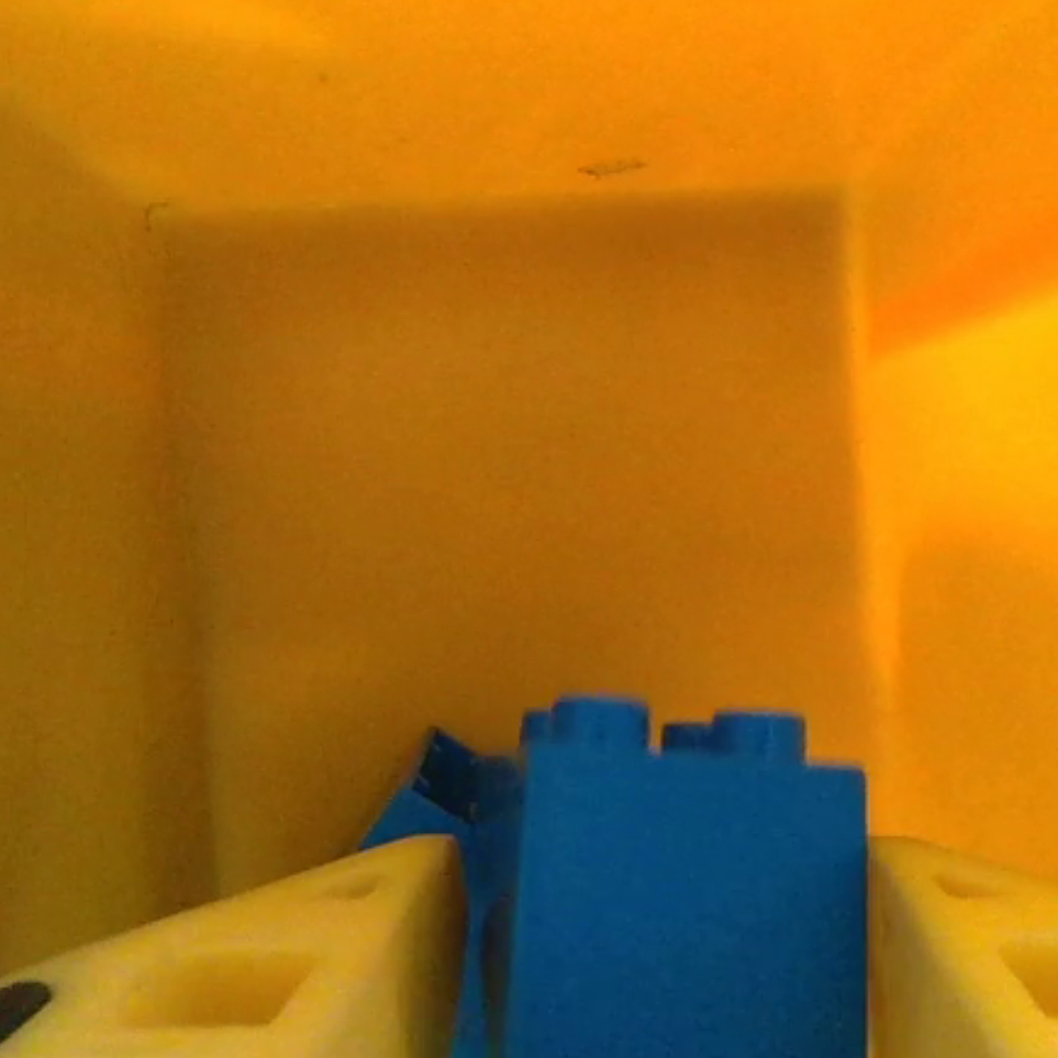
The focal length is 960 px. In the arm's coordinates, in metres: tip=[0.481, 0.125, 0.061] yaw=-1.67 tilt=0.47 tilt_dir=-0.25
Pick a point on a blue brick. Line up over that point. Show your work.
Blue brick: at (693, 903)
Going straight down, the gripper lands at: (662, 884)
Gap right in the picture ≈ 0.002 m
Gap up in the picture ≈ 0.003 m
Picture right, in the arm's axes = (cos(yaw), sin(yaw)) = (cos(-1.67), sin(-1.67)) = (-0.099, -0.995)
Picture up, in the arm's axes = (-sin(yaw), cos(yaw)) = (0.995, -0.099)
Move = gap right × picture right + gap up × picture up = 0.002 × (-0.099, -0.995) + 0.003 × (0.995, -0.099) = (0.003, -0.002) m
Target = tip + move = (0.481, 0.125) + (0.003, -0.002) = (0.484, 0.123) m
Distance to move = √(0.003² + (-0.002)²) = 0.004 m
Already lined up (within 0.02 m)? 0.004 < 0.02, so yes
